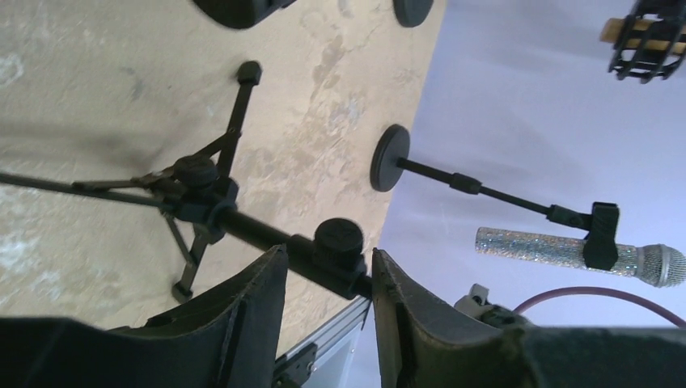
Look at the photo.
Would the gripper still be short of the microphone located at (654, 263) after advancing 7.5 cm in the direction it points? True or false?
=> True.
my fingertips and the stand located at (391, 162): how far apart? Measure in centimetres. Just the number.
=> 41.1
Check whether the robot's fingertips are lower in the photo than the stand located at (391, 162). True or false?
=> True.
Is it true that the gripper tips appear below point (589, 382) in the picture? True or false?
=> False.
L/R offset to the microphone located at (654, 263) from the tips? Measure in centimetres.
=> 36.1 right
